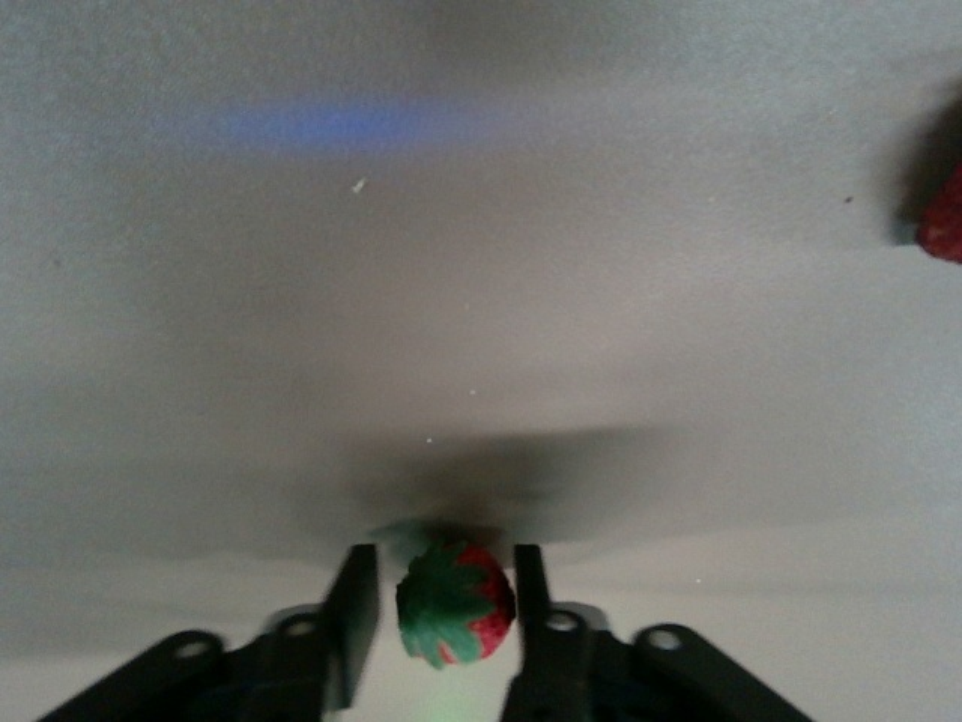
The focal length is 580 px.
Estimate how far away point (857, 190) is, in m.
0.099
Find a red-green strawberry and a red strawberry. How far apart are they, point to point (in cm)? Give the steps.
Red-green strawberry: pixel (456, 597), depth ≈ 14.0 cm
Red strawberry: pixel (937, 236), depth ≈ 9.6 cm
Difference in the image plane ≈ 11.3 cm
Depth difference = 14.0 - 9.6 = 4.4 cm
Straight-line distance = √(difference in the image plane² + depth difference²) = √(11.3² + 4.4²) = 12.1 cm
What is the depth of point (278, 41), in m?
0.082
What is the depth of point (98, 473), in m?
0.140
